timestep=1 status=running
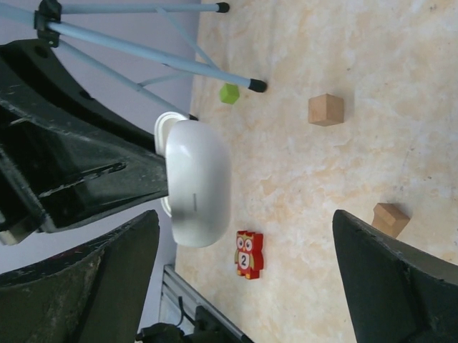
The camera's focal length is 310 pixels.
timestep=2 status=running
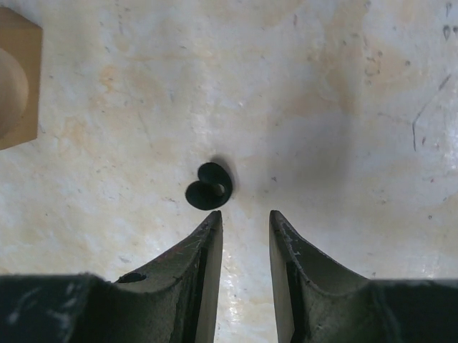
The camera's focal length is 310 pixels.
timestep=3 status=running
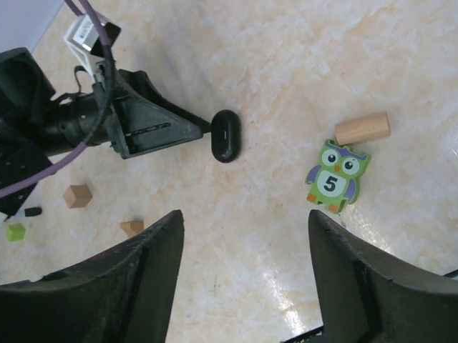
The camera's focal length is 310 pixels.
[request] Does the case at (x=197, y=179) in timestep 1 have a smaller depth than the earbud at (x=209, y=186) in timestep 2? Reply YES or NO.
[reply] YES
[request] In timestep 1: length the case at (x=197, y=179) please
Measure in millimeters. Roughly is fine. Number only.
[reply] 63
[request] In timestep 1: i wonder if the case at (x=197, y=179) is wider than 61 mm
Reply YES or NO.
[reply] NO
